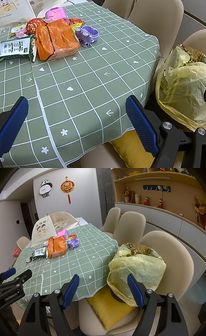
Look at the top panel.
Prompt: Can you measure the purple toy at column 88, row 34 to the red wrapper at column 33, row 25? In cm, please.
Response: Close to 21.2 centimetres.

Prompt: Distance, the pink toy at column 56, row 13 to the green checked tablecloth at column 69, row 76? In cm, please.
Response: 25.6 centimetres or so.

Prompt: how far away is the red wrapper at column 33, row 25 from the camera in this shot
In cm, please.
Response: Looks like 41.0 centimetres.

Prompt: Looking at this photo, is the orange plastic bag at column 55, row 40 or the point at column 150, row 119 farther from where the picture was taken?
Response: The orange plastic bag at column 55, row 40 is the farther one.

Prompt: How far away does the pink toy at column 56, row 13 sit from the point where this was shot? In cm, please.
Response: Around 42.2 centimetres.

